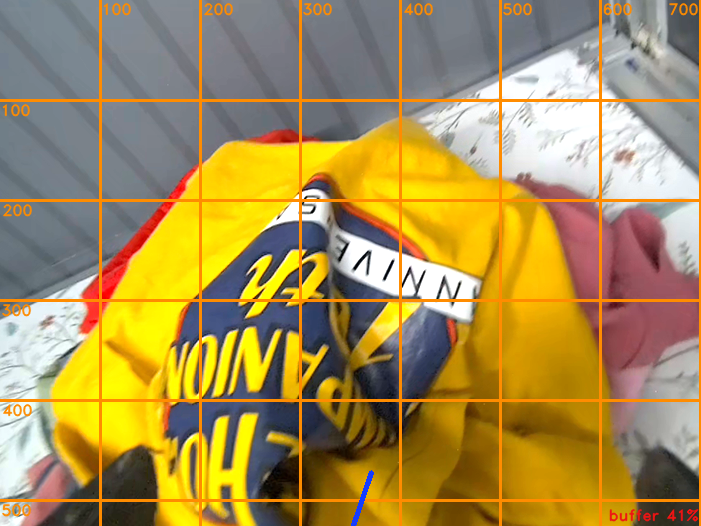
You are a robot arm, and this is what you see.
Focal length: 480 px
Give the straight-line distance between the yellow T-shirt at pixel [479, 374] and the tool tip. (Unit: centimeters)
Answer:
14.0
